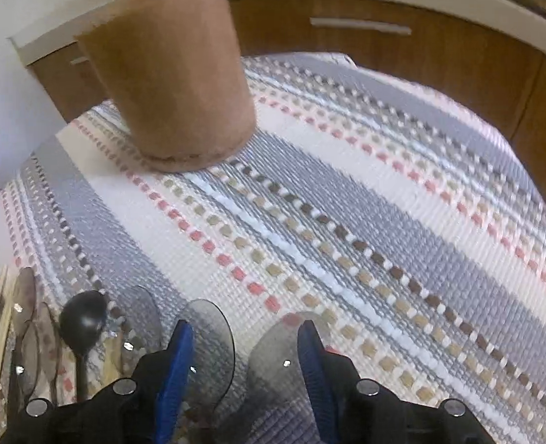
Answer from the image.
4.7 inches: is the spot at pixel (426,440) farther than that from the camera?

No

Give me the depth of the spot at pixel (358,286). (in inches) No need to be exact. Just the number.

6

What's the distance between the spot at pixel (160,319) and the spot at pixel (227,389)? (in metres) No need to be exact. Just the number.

0.05

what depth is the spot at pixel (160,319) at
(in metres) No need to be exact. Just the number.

0.15

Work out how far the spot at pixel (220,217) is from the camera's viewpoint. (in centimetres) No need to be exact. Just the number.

19

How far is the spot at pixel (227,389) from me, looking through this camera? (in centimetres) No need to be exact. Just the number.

13

